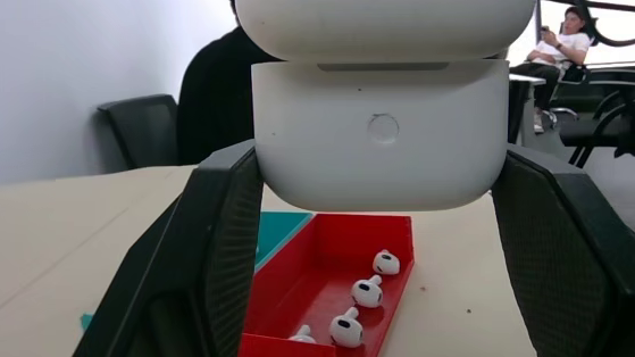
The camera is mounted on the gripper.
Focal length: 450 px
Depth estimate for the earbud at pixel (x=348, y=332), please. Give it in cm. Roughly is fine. 25
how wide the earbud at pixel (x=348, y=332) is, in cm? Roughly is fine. 2
